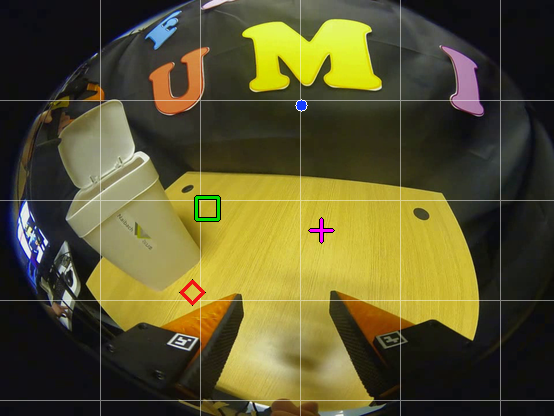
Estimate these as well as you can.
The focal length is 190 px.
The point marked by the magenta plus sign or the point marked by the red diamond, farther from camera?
Farther: the point marked by the magenta plus sign

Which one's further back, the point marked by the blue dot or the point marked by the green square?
It would be the point marked by the green square.

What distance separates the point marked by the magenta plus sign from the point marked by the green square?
About 36.2cm apart.

